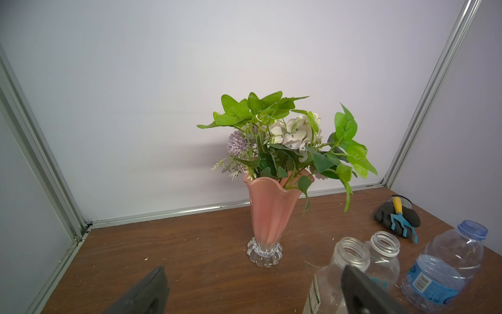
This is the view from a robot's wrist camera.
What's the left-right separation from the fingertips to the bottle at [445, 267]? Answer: 34.5 cm right
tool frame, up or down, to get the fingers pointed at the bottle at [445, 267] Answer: down
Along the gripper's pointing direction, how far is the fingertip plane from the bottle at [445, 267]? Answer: approximately 14.2 cm
